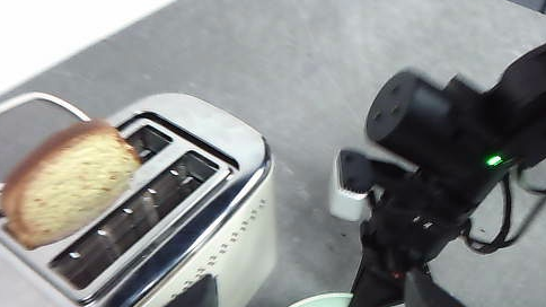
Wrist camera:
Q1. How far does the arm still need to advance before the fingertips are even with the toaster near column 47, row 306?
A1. 17.7 centimeters.

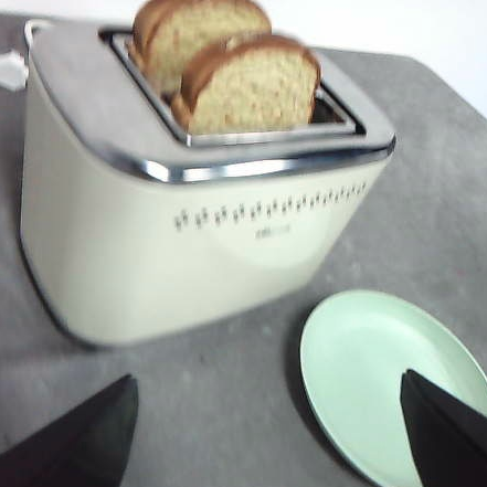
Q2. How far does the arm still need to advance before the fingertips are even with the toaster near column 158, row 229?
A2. 17.3 centimeters.

